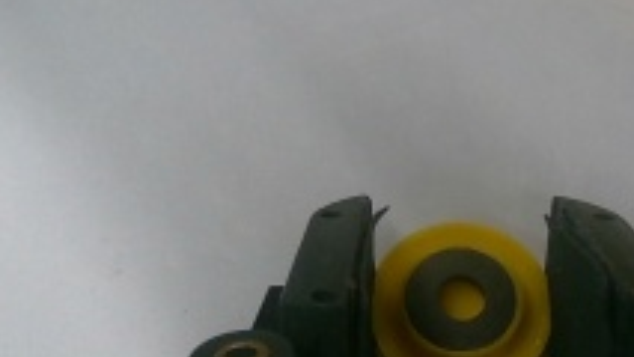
Can you tell how far the surface at [522, 349] is from the camera? I need it in centimeters. Number only.

8.6

If I'm looking through this camera, how far away is the surface at [361, 87]? I need it in centimeters. Number only.

13.7

Please report how much more distance separates the camera from the surface at [442, 63] than from the surface at [40, 296]. I need it in centimeters. Number only.

2.1

